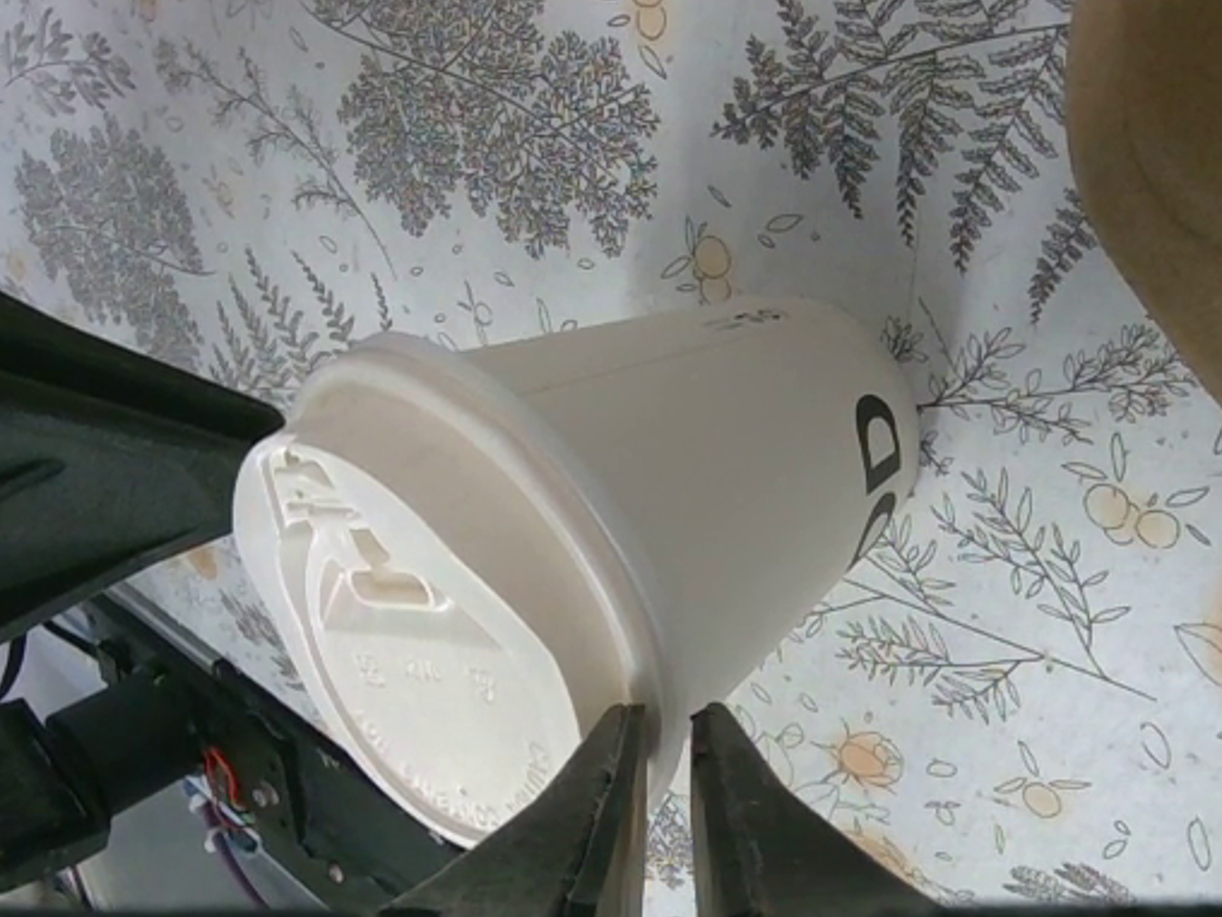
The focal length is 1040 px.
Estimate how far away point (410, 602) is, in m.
0.160
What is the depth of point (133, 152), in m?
0.392
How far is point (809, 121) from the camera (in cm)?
21.6
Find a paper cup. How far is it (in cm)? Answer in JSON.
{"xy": [556, 516], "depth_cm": 14.0}
